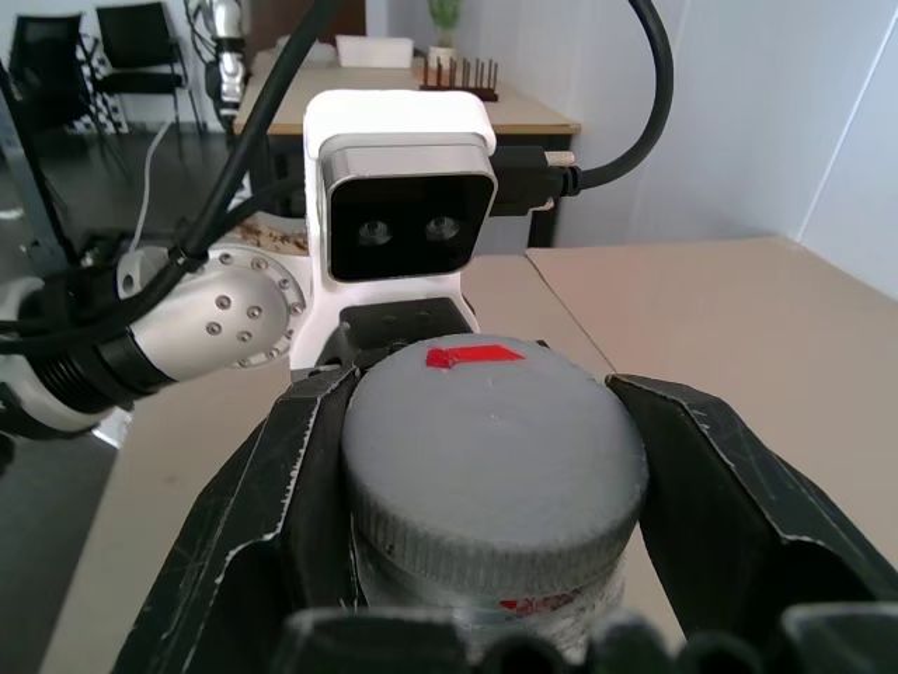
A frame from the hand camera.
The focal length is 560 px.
Check whether the width of the lid is under 7 centimetres.
(A) No
(B) Yes
(B) Yes
